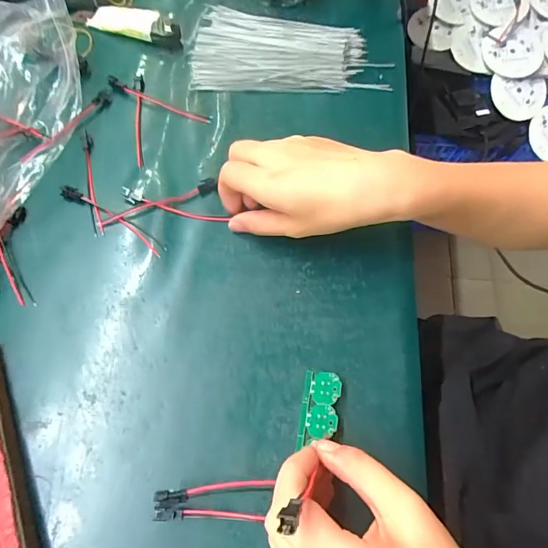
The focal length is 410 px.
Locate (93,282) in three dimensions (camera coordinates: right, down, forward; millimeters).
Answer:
(-138, 6, 313)

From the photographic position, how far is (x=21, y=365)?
28.6cm

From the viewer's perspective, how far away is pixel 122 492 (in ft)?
0.85

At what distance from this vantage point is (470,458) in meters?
0.35

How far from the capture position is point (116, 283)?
1.024 ft

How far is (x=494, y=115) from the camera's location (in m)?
0.81

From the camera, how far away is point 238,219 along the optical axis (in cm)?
31.7

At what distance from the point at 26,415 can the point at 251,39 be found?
376mm

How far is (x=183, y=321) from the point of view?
0.997 feet

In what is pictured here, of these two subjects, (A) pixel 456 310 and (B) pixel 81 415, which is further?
(A) pixel 456 310

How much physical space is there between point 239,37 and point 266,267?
0.24m

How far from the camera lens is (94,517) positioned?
9.91 inches

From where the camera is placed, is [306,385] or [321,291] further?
[321,291]

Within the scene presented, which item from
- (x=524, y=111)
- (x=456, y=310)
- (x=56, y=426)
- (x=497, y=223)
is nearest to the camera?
(x=56, y=426)

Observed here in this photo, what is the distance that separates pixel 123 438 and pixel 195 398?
52mm

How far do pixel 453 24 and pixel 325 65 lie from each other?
64.7cm

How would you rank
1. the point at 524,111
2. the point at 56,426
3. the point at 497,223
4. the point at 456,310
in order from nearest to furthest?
the point at 56,426
the point at 497,223
the point at 524,111
the point at 456,310

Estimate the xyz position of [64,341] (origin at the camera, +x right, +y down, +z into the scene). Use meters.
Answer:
(-0.151, 0.049, 0.293)

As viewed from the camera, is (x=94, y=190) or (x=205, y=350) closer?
(x=205, y=350)

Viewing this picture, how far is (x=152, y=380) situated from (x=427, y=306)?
0.90 m

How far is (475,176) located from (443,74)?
0.64 metres

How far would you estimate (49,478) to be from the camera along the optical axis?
260 millimetres

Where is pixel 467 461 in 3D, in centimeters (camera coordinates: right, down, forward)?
(16.5, 16.0, 34.8)
